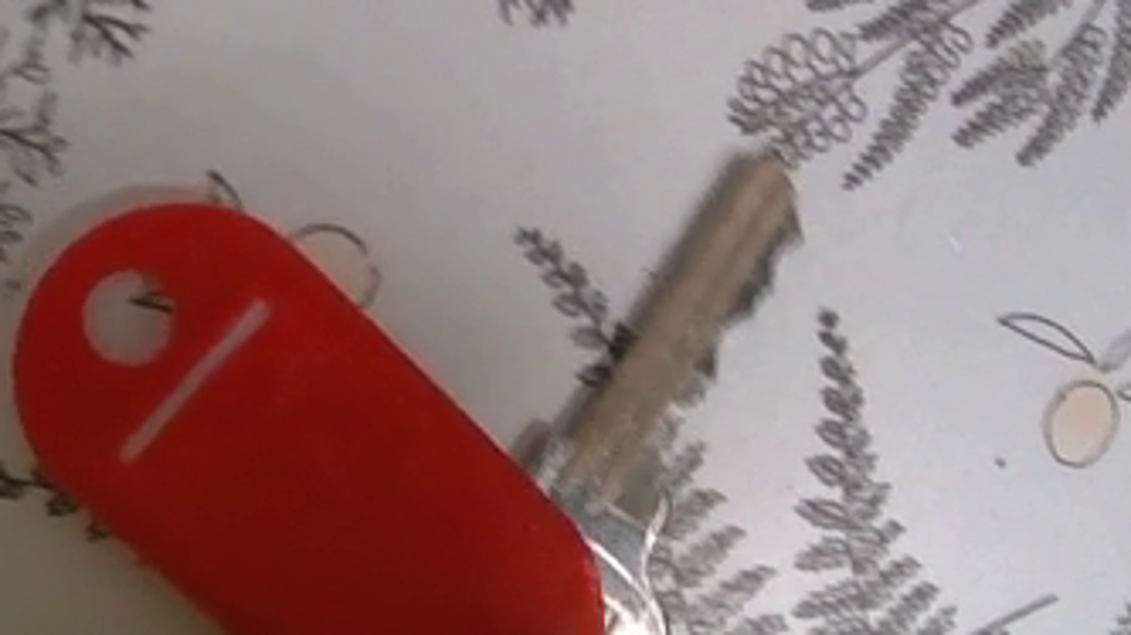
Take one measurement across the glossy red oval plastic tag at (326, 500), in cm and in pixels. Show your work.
True size ≈ 2.2 cm
Edge pixels: (221, 623), (429, 381)
Apparent size = √((429 - 221)² + (623 - 381)²) = 319 px
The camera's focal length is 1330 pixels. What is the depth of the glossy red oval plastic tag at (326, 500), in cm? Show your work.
Distance = focal length × true size / apparent size = 1330 × 2.2 / 319 = 9.2 cm
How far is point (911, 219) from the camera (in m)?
0.112
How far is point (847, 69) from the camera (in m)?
0.109
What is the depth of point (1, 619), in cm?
8.7
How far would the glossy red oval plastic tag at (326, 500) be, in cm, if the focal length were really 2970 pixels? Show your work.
Distance = focal length × true size / apparent size = 2970 × 2.2 / 319 = 20.5 cm
